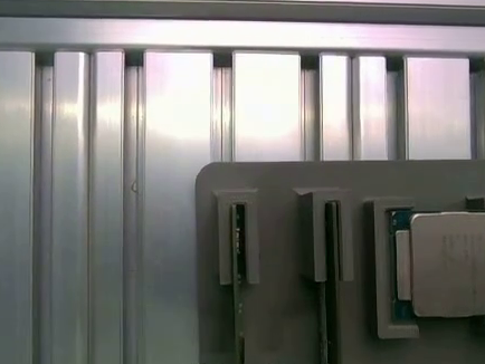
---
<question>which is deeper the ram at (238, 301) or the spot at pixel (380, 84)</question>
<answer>The spot at pixel (380, 84).</answer>
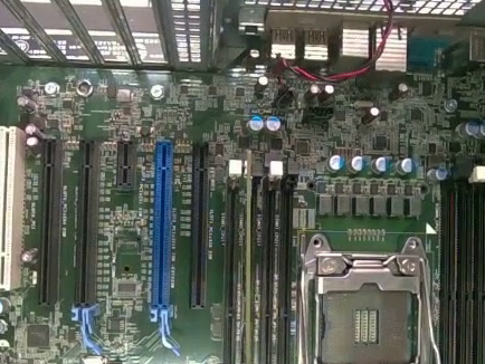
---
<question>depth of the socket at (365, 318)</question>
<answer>~24.5cm.</answer>
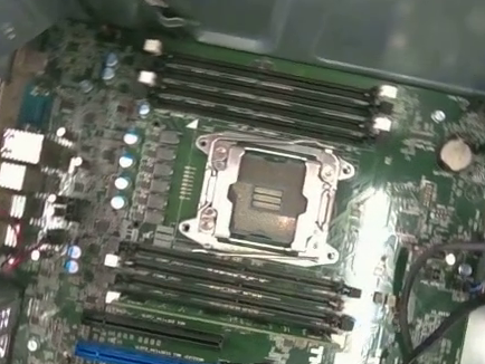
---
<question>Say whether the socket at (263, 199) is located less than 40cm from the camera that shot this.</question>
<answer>Yes.</answer>
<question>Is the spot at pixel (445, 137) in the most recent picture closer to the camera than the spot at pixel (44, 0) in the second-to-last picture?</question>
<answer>No.</answer>
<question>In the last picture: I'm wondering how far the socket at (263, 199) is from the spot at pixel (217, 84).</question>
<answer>~8.0cm.</answer>
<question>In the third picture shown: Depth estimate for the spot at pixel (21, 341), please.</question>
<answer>~27.2cm.</answer>
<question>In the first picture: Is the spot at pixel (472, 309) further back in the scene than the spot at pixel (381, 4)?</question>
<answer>No.</answer>
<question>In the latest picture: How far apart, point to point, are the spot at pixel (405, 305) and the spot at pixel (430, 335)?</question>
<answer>~2.2cm.</answer>
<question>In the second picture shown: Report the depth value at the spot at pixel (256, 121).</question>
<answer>~24.7cm.</answer>
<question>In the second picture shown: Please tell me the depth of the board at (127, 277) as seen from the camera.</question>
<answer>~23.7cm.</answer>
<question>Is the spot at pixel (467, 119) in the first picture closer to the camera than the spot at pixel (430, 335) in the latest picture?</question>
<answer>Yes.</answer>
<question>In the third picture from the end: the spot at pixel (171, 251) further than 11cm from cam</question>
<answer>Yes.</answer>
